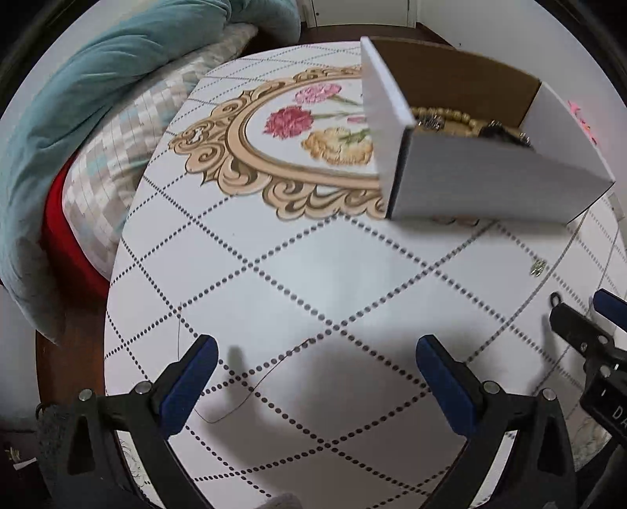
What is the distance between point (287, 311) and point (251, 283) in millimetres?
28

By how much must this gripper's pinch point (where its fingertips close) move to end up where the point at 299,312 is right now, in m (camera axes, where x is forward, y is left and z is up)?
(-0.001, 0.009, 0.010)

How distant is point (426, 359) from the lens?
0.10 m

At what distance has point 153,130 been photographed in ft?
0.75

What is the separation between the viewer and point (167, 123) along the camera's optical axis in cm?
24.2

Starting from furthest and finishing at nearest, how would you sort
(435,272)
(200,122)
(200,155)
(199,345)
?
(200,122), (200,155), (435,272), (199,345)

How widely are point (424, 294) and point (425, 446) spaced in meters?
0.09

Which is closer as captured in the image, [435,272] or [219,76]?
[435,272]

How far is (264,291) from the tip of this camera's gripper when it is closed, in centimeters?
3.6

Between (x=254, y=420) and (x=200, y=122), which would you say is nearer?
(x=254, y=420)

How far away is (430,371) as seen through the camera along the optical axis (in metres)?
0.09

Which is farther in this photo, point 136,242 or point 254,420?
point 136,242

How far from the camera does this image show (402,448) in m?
0.10

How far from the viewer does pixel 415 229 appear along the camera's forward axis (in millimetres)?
135

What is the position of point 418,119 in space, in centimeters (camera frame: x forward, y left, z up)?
(16.1, -8.6, 12.3)

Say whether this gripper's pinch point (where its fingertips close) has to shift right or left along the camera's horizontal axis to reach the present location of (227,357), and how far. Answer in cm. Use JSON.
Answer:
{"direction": "left", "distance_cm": 5.1}

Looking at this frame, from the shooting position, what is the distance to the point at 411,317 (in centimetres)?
12.0

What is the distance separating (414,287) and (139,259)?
0.664ft

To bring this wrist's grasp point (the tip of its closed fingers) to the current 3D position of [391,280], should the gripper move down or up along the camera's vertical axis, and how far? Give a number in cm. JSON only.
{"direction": "up", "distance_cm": 2.7}

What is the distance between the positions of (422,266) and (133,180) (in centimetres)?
31.2

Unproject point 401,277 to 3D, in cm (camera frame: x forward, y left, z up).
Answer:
(12.8, -4.7, -0.6)

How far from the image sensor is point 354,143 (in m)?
0.16

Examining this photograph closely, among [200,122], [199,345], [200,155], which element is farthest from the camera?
[200,122]

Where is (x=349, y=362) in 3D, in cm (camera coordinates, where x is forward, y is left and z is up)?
(11.8, -1.7, -5.0)

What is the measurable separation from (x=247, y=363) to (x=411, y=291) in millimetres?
99

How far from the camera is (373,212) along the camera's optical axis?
0.14 meters

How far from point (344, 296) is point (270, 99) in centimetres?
20.7
